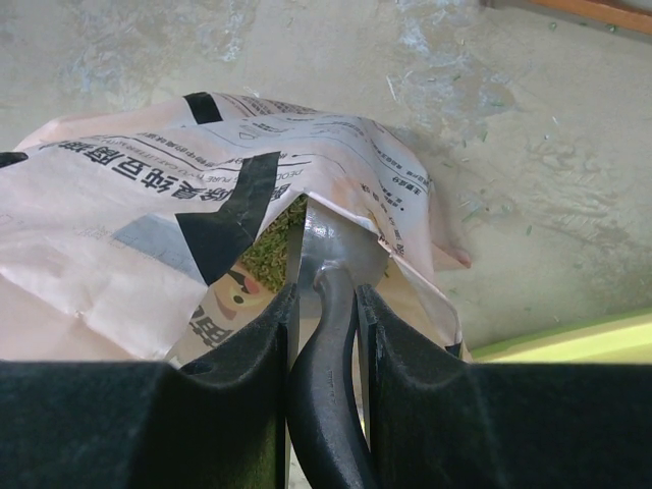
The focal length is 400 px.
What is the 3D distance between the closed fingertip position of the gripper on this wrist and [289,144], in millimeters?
70

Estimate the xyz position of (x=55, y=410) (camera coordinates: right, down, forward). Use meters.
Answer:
(-0.023, 0.013, 0.033)

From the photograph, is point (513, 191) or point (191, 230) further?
point (513, 191)

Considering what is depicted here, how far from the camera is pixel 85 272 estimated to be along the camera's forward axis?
108 mm

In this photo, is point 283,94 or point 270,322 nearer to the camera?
point 270,322

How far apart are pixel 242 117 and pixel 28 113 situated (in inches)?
13.63

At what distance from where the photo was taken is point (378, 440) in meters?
0.084

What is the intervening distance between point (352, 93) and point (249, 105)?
4.27 inches

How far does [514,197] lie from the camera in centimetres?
30.5

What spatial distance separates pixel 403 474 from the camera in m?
0.068

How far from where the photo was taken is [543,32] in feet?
0.923

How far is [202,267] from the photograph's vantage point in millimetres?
117

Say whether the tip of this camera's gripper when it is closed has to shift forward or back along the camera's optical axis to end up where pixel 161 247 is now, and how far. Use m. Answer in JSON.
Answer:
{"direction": "back", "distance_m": 0.028}

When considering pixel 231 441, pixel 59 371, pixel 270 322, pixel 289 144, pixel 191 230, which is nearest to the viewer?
pixel 59 371

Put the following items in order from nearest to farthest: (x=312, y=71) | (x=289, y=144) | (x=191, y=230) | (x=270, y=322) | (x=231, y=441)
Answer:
(x=231, y=441), (x=270, y=322), (x=191, y=230), (x=289, y=144), (x=312, y=71)

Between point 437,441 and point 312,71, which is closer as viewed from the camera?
point 437,441

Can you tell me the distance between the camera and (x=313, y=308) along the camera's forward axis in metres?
0.142

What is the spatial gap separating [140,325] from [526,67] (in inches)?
12.07

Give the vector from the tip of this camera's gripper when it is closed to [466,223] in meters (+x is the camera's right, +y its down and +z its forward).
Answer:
(0.108, -0.037, 0.170)

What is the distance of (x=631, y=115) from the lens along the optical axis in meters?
0.275

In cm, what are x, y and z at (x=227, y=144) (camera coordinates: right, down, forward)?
(-4.9, -4.9, 18.6)

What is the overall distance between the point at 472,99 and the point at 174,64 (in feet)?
0.877

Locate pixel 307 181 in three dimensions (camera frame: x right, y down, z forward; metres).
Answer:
(-0.009, -0.024, 0.142)

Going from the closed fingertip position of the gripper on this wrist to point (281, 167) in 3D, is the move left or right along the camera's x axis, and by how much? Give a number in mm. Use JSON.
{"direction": "left", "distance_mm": 19}

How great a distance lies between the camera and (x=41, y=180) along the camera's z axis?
13.9cm

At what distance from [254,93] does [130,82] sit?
0.134 metres

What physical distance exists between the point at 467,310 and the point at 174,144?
25.7cm
